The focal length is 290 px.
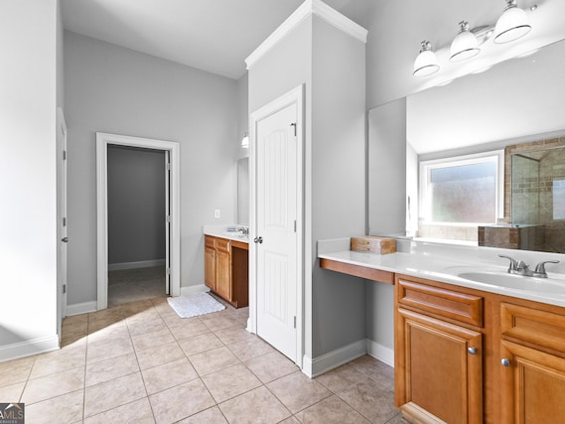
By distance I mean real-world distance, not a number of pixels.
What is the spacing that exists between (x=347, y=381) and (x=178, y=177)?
3115 mm

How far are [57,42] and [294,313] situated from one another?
306 cm

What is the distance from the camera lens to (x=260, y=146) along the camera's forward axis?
2705 mm

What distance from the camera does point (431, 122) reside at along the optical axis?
2.06m

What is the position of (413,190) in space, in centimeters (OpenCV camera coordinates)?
(97, -16, 216)

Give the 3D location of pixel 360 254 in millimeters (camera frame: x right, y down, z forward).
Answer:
(578, 315, 2152)

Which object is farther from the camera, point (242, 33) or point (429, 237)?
point (242, 33)

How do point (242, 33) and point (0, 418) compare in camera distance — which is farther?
point (242, 33)

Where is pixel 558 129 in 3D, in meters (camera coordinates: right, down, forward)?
(1.45, -0.43, 1.54)

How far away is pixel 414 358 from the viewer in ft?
5.16

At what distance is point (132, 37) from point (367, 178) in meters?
3.15

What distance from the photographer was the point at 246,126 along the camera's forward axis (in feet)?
13.7

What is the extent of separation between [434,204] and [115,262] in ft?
19.2

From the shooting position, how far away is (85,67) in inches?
131

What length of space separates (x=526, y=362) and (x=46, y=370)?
296cm

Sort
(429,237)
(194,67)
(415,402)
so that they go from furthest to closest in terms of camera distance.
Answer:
(194,67) > (429,237) > (415,402)

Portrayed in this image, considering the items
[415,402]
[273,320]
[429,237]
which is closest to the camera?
[415,402]

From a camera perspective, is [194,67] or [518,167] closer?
[518,167]

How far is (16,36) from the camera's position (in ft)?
7.53

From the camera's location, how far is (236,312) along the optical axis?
3380mm

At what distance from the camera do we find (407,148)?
86.8 inches

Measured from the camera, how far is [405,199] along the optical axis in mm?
2215

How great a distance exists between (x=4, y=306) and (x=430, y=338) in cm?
305
